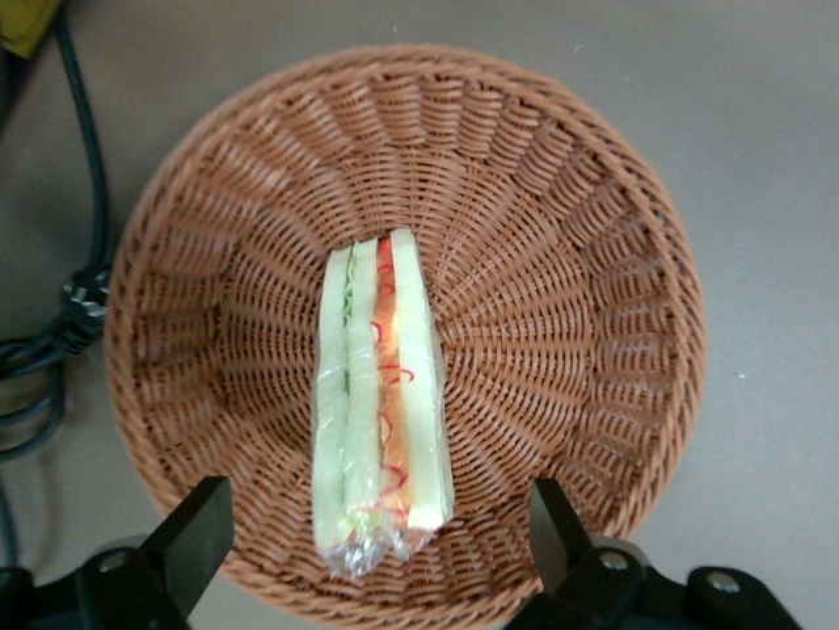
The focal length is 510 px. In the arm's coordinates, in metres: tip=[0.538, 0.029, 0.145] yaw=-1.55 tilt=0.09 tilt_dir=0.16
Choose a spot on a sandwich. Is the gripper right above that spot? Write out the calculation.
Sandwich: pixel (376, 420)
Where the gripper would land: (391, 454)
Offset right in the picture ≈ -0.006 m
Offset up in the picture ≈ 0.010 m
Picture right, in the arm's axes = (cos(yaw), sin(yaw)) = (cos(-1.55), sin(-1.55)) = (0.021, -1.000)
Picture up, in the arm's axes = (-sin(yaw), cos(yaw)) = (1.000, 0.021)
Move = offset right × picture right + offset up × picture up = -0.006 × (0.021, -1.000) + 0.010 × (1.000, 0.021) = (0.010, 0.006) m
Goal = tip + move = (0.538, 0.029) + (0.010, 0.006) = (0.548, 0.035) m
Length of the move = √(0.010² + 0.006²) = 0.012 m
Lined up (within 0.02 m)? 0.012 < 0.02, so yes
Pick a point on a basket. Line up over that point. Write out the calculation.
Basket: pixel (565, 261)
Where the gripper would land: (391, 454)
Offset right in the picture ≈ 0.092 m
Offset up in the picture ≈ 0.074 m
Picture right, in the arm's axes = (cos(yaw), sin(yaw)) = (cos(-1.55), sin(-1.55)) = (0.021, -1.000)
Picture up, in the arm's axes = (-sin(yaw), cos(yaw)) = (1.000, 0.021)
Move = offset right × picture right + offset up × picture up = 0.092 × (0.021, -1.000) + 0.074 × (1.000, 0.021) = (0.076, -0.090) m
Goal = tip + move = (0.538, 0.029) + (0.076, -0.090) = (0.614, -0.061) m
Length of the move = √(0.076² + (-0.090)²) = 0.118 m
Lined up before the move (within 0.02 m)? 0.118 ≥ 0.02, so no
